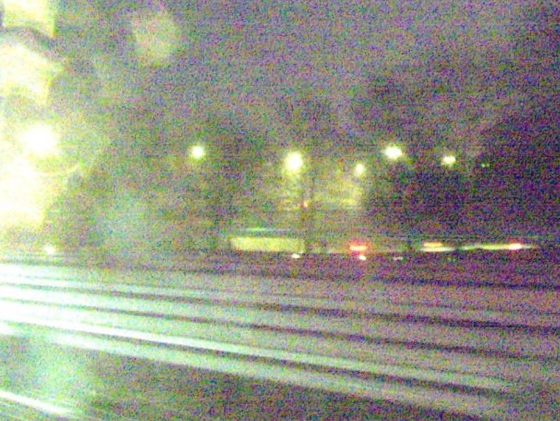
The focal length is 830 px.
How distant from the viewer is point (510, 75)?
109ft

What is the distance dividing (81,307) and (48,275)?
520 mm

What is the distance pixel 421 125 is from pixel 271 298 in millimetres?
33874

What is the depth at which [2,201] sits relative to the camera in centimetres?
6604

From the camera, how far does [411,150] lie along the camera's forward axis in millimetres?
39050

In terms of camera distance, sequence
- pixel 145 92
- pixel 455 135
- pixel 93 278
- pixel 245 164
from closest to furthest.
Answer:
pixel 93 278, pixel 145 92, pixel 455 135, pixel 245 164

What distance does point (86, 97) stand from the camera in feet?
176

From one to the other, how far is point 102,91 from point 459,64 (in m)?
25.0

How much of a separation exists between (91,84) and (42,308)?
4735cm

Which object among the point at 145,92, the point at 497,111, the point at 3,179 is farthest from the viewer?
the point at 3,179

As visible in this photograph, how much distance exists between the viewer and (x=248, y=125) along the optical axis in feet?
187

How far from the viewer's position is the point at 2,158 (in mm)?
66675

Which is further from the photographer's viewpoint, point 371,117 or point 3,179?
point 3,179

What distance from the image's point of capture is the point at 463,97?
36793mm

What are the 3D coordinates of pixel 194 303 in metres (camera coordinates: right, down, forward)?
(-0.54, 0.59, 5.61)

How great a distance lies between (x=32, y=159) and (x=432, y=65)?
3664 cm

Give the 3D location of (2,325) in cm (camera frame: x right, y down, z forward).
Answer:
(-237, 97, 765)

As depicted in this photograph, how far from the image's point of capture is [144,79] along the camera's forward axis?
30.8m

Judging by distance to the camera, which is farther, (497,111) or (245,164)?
(245,164)

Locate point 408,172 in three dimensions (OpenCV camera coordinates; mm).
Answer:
(5552, -1565, 35345)

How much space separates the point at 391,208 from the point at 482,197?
5.39 m

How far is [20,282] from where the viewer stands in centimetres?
750

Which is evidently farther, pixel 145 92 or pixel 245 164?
pixel 245 164
